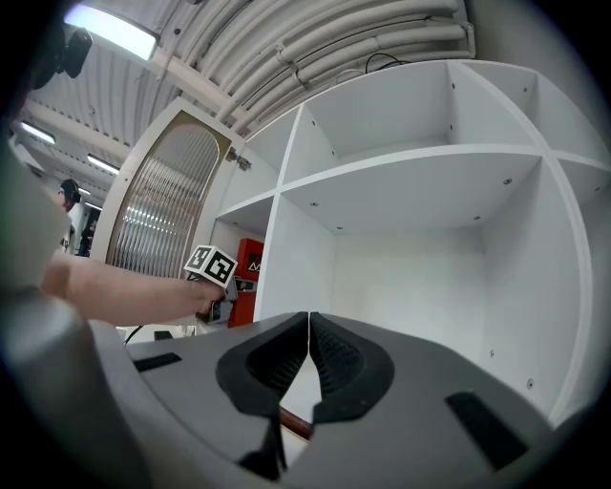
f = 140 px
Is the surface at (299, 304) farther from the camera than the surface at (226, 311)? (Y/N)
N

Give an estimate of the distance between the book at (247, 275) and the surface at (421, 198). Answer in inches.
15.7

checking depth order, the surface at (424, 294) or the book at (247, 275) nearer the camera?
surface at (424, 294)

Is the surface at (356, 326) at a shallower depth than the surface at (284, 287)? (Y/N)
Y

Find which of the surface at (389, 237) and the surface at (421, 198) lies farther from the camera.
surface at (389, 237)

